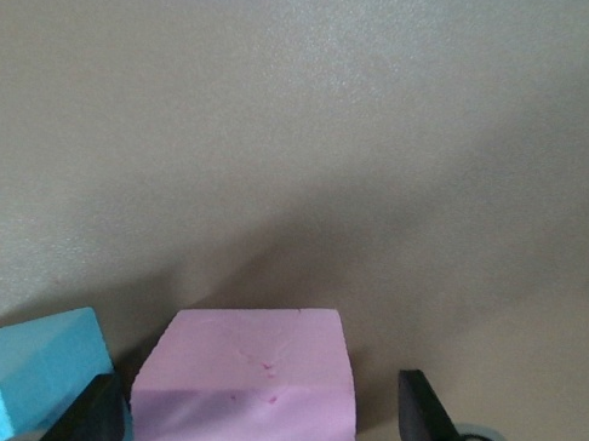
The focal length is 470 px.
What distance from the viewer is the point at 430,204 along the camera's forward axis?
181 millimetres

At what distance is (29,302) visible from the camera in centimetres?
18.7

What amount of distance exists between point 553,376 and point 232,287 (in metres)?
0.136

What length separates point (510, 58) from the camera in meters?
0.171

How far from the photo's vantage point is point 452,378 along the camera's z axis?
0.194 metres

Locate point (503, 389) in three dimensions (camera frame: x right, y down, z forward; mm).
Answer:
(86, 70, 195)

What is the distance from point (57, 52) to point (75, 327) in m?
0.102

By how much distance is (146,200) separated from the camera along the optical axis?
18.0cm

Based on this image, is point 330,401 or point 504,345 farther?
point 504,345

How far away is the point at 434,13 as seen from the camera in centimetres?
16.8

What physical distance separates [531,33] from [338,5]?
0.235 feet

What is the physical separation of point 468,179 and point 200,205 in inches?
4.06

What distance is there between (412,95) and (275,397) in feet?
0.380

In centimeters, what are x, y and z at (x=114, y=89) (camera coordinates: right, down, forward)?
(-6.7, -4.9, 17.3)

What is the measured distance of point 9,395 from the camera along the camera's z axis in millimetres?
132

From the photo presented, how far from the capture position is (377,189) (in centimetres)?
18.0

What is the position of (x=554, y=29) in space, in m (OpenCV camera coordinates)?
(0.095, -0.070, 0.169)

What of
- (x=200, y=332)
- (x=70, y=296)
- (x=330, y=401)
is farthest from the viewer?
(x=70, y=296)

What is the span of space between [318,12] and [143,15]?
0.209ft

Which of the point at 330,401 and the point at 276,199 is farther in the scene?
the point at 276,199

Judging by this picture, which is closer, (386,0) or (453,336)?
(386,0)

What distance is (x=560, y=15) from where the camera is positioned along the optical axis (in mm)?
168

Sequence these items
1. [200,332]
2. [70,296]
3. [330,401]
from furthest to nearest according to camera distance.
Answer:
[70,296] → [200,332] → [330,401]
